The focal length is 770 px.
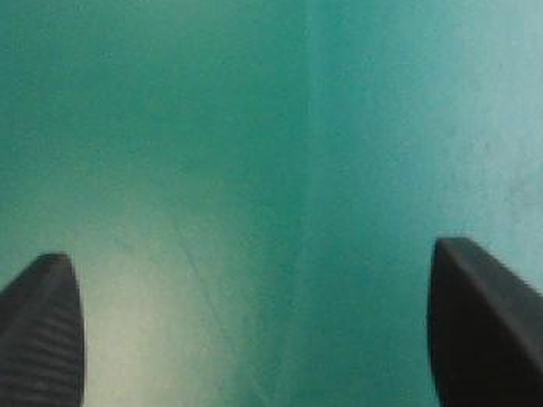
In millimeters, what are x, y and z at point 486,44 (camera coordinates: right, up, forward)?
(98, 73, 351)

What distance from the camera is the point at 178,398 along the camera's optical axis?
1.196 ft

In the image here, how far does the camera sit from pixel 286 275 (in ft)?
1.18

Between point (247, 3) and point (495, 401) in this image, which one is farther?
point (247, 3)

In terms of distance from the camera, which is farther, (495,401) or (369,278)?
(369,278)

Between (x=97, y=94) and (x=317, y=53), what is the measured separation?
114 millimetres

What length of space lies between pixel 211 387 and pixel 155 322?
0.128 ft

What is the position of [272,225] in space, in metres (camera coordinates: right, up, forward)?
(0.000, -0.010, 0.363)

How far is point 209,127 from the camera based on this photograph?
0.37 metres

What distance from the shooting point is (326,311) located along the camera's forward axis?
355 mm

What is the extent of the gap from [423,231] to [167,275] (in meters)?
0.12

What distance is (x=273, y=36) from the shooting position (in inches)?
14.62

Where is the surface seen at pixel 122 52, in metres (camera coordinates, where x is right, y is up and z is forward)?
(-0.076, 0.077, 0.387)

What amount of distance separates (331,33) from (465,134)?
79 mm

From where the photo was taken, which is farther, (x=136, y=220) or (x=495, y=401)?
(x=136, y=220)

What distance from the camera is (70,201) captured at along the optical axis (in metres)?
0.38

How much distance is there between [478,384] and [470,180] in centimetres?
25.5

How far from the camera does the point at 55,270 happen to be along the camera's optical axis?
110 millimetres

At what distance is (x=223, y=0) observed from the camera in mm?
379

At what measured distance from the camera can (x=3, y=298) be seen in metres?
0.10

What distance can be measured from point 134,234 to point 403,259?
0.416ft
